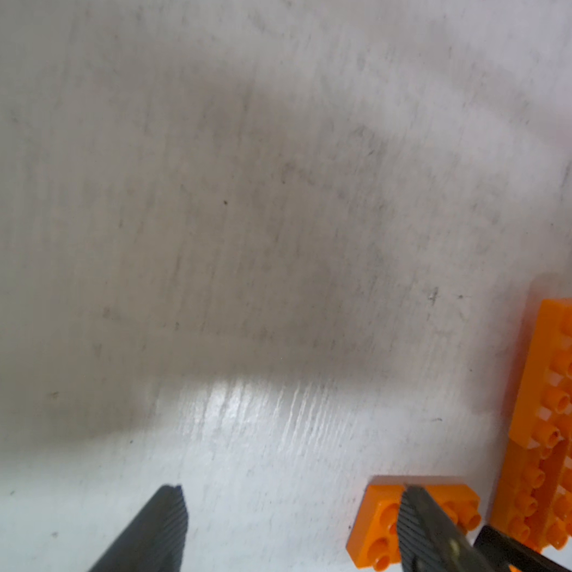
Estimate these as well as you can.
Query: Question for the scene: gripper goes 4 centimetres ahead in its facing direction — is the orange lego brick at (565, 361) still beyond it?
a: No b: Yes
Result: b
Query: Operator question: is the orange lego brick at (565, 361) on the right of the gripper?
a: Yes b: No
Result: a
